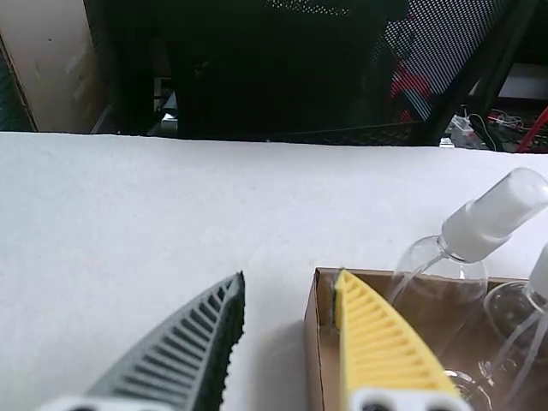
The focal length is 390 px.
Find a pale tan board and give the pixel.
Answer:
(43, 72)

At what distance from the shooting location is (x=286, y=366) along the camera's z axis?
0.761ft

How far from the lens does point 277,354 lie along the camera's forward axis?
236 mm

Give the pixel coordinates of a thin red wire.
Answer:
(533, 128)
